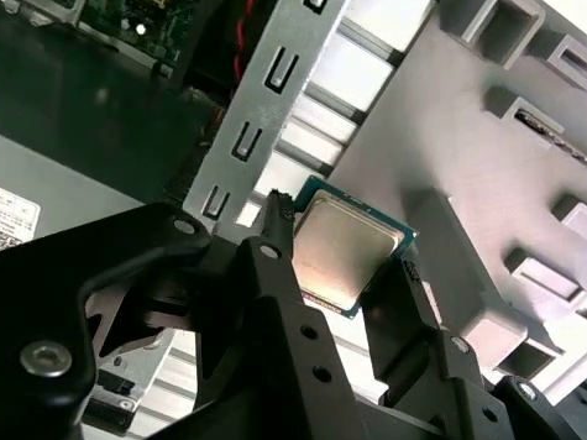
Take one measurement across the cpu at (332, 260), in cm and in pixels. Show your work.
Real span ~ 3.3 cm
Edge pixels: (312, 297), (364, 203)
Span in pixels = sqrt((364 - 312)**2 + (297 - 203)**2) = 107 px
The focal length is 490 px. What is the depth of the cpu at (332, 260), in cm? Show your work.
Depth = focal length * real span / span in pixels = 490 * 3.3 / 107 = 15.1 cm
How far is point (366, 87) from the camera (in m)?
0.29
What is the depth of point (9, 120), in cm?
16.6
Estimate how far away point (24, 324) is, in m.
0.07
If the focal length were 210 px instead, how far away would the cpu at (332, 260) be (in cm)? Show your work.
Depth = focal length * real span / span in pixels = 210 * 3.3 / 107 = 6.5 cm
